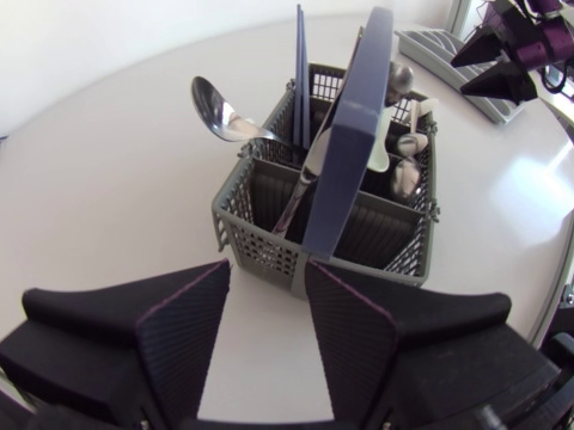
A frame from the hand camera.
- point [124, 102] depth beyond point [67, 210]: 130 mm
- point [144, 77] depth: 474 mm
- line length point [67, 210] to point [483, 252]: 578 mm
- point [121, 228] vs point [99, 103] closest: point [121, 228]
